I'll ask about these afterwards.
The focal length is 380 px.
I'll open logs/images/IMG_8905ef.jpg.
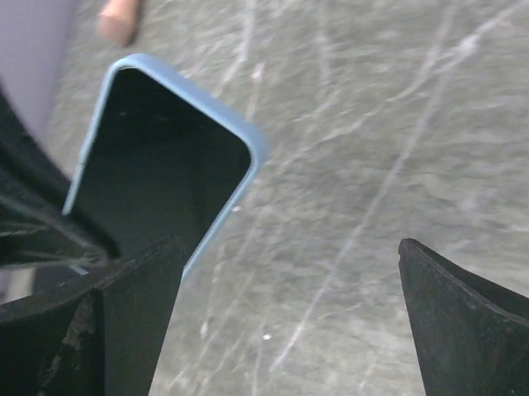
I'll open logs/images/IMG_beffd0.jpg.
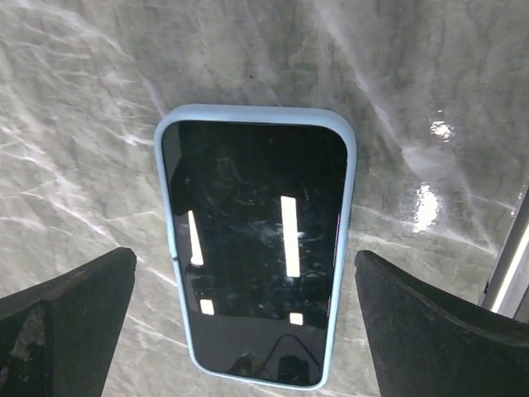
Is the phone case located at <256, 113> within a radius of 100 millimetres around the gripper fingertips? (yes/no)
Yes

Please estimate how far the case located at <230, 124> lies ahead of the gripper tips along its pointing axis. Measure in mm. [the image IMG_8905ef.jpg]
42 millimetres

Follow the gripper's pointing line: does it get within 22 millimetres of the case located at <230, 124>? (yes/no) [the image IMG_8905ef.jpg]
No

